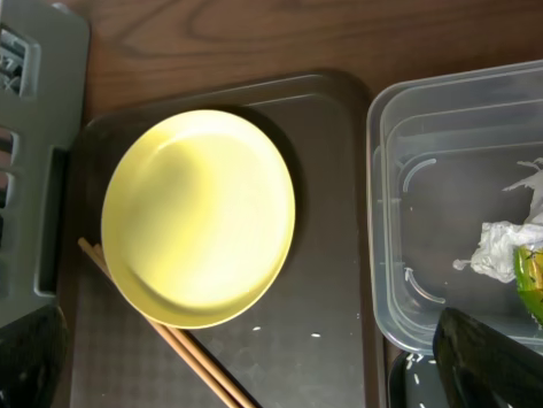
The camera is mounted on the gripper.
I wonder if the spot at pixel column 122, row 100 is further away from the camera than the spot at pixel column 270, row 220. Answer: Yes.
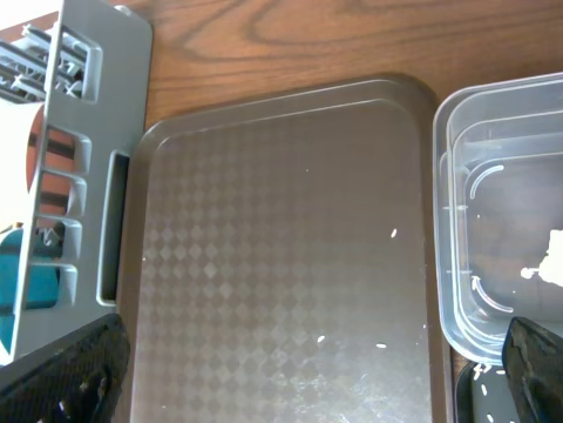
I wonder if the spot at pixel column 252, row 208 is further away from the camera than the spot at pixel column 140, row 217. Answer: No.
